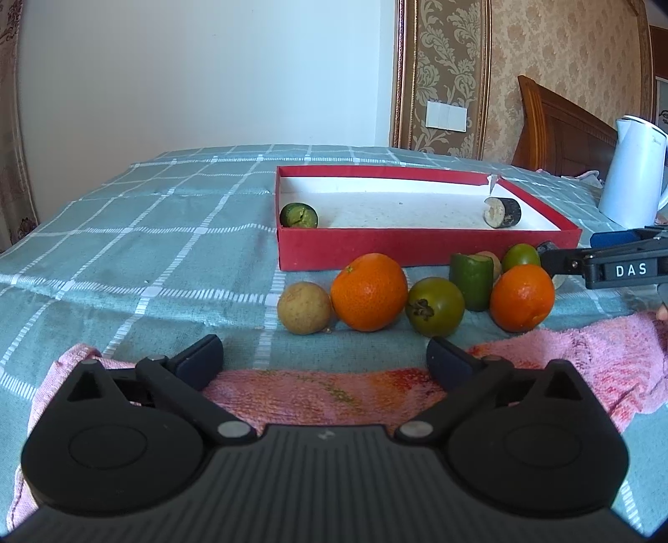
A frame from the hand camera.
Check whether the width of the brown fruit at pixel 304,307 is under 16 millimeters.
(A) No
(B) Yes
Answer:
A
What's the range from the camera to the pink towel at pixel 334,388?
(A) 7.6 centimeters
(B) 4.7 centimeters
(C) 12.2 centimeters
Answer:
C
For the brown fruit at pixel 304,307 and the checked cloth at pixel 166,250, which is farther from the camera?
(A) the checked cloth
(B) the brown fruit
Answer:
A
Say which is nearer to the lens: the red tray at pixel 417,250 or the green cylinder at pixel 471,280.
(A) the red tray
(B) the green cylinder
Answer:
B
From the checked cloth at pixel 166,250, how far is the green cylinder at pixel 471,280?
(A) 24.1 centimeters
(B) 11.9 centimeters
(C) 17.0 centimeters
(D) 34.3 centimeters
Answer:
A
